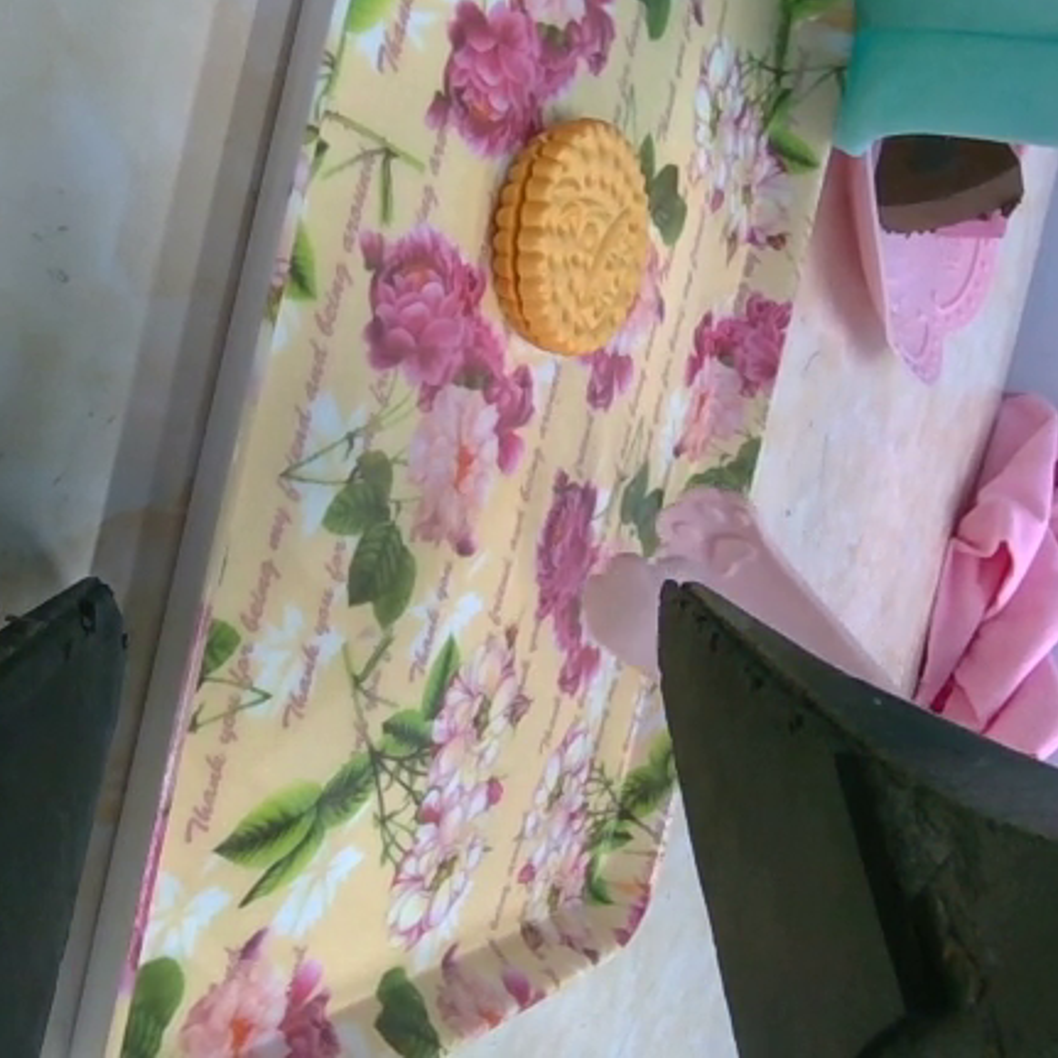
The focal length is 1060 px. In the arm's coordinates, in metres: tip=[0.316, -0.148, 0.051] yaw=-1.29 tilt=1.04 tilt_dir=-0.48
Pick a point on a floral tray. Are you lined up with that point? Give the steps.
Floral tray: pixel (418, 799)
Where the gripper would land if it went straight down: (227, 562)
Error right in the image: about 0.058 m
Error up in the image: about -0.068 m
Image right, in the arm's axes = (cos(yaw), sin(yaw)) = (cos(-1.29), sin(-1.29)) = (0.277, -0.961)
Image up, in the arm's axes = (-sin(yaw), cos(yaw)) = (0.961, 0.277)
Move = error right * image right + error up * image up = 0.058 * (0.277, -0.961) + (-0.068) * (0.961, 0.277) = (-0.049, -0.075) m
Target = tip + move = (0.316, -0.148) + (-0.049, -0.075) = (0.267, -0.223) m
Distance to move = sqrt((-0.049)^2 + (-0.075)^2) = 0.090 m
Lined up (within 0.02 m)? 0.090 >= 0.02, so no
